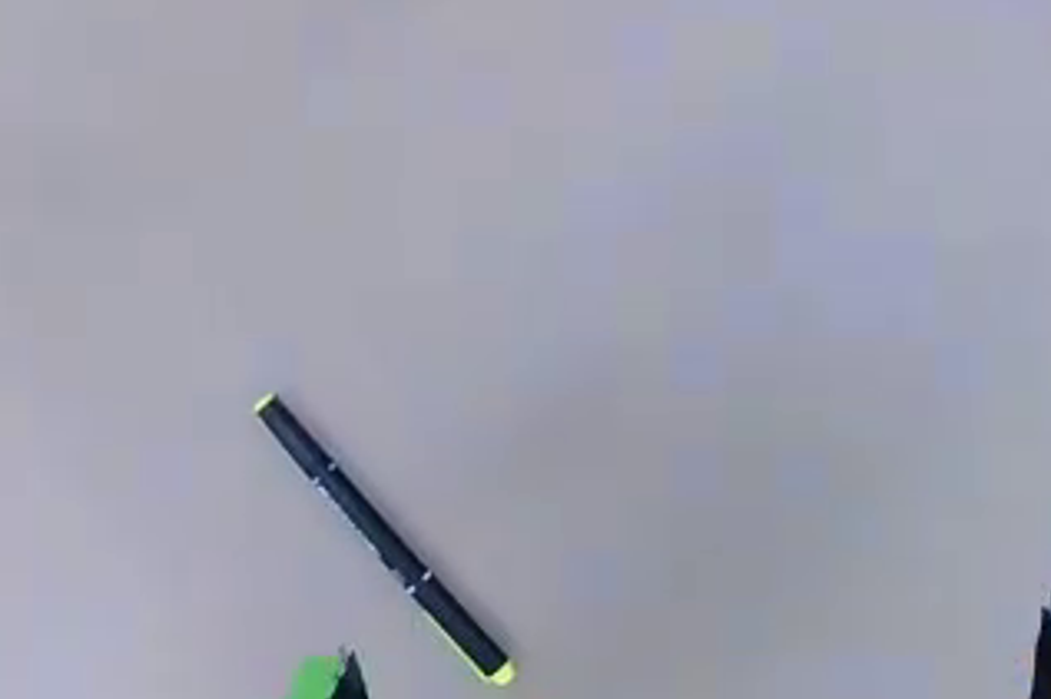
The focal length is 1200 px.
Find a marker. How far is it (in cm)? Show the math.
Location: (273, 415)
Opposite edges: (259, 402), (510, 684)
Apparent size = sqrt((510 - 259)**2 + (684 - 402)**2) = 378 px
Physical size ~ 13.6 cm
Depth = focal length * physical size / apparent size = 1200 * 13.6 / 378 = 43.2 cm
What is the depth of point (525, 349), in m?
0.412
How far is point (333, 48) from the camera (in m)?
0.408
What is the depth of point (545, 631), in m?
0.421
